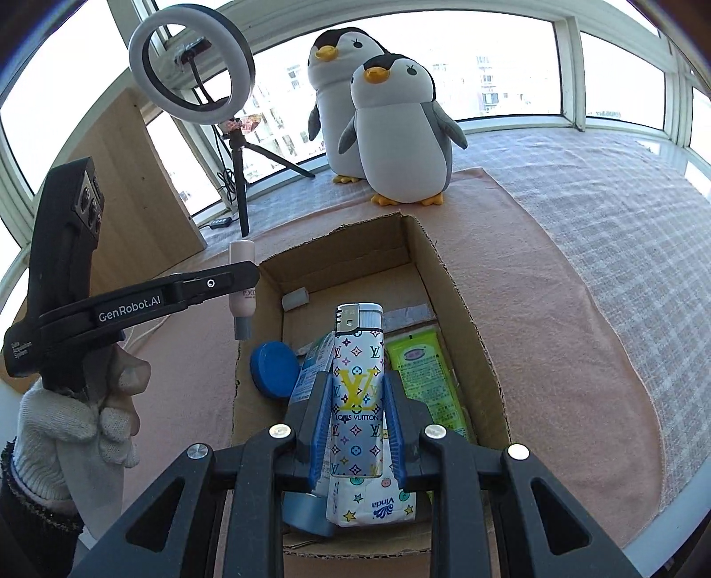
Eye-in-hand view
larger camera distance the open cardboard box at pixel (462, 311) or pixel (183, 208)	pixel (183, 208)
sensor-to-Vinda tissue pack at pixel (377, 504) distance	5.0 inches
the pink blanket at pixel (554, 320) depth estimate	8.0 inches
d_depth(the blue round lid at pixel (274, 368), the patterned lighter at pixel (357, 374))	4.0 inches
